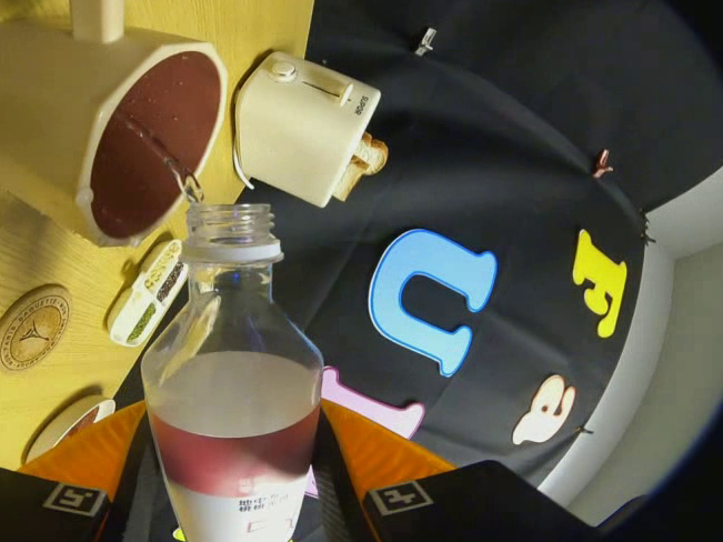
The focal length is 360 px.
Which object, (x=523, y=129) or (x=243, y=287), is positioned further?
(x=523, y=129)

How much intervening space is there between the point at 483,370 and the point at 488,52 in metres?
1.01

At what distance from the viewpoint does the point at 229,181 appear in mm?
566

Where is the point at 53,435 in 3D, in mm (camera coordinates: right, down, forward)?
(-301, 217, 245)

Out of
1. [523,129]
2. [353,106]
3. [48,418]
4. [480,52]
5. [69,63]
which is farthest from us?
[523,129]

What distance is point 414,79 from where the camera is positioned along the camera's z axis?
3.234 ft

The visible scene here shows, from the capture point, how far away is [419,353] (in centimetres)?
80.2

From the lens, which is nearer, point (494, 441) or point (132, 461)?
point (132, 461)

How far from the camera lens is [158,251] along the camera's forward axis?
36.6 cm

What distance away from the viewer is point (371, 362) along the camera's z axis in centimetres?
76.3

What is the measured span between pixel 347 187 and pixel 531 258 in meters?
0.68

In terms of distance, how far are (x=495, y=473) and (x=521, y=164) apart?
1162 mm

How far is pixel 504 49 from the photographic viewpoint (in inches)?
33.31

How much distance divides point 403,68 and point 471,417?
1124 millimetres

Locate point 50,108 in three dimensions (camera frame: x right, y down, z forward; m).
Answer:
(-0.069, -0.045, 0.053)

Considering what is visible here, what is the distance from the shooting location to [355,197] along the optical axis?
838 millimetres

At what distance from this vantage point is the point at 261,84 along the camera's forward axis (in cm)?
38.2

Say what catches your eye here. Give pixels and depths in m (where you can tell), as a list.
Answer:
- clear uncapped bottle (232, 370)
- cream cup (43, 114): 0.053 m
- round wooden coaster (30, 328): 0.180 m
- small white toaster-like box (304, 128): 0.405 m
